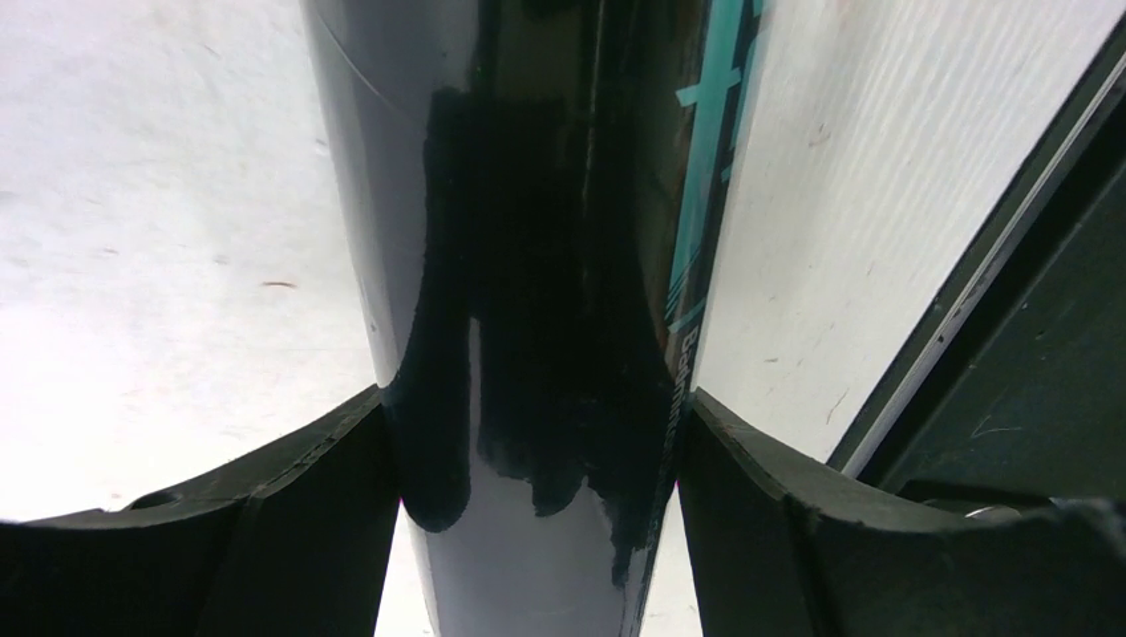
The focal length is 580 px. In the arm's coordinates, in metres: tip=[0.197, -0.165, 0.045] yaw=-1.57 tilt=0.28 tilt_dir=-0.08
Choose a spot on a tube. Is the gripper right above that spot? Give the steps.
Tube: at (533, 116)
Where the gripper would land: (540, 391)
Error right in the picture ≈ 0.001 m
Error up in the picture ≈ 0.078 m
Picture right, in the arm's axes = (cos(yaw), sin(yaw)) = (cos(-1.57), sin(-1.57)) = (0.001, -1.000)
Picture up, in the arm's axes = (-sin(yaw), cos(yaw)) = (1.000, 0.001)
Move = error right · picture right + error up · picture up = 0.001 · (0.001, -1.000) + 0.078 · (1.000, 0.001) = (0.078, -0.001) m
New position = tip + move = (0.197, -0.165) + (0.078, -0.001) = (0.275, -0.166) m
Distance to move = √(0.078² + (-0.001)²) = 0.078 m
Lined up (within 0.02 m)? 0.078 ≥ 0.02, so no
